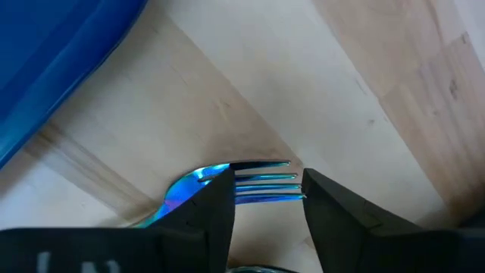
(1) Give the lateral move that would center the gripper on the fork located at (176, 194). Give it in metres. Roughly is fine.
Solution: left: 0.04m
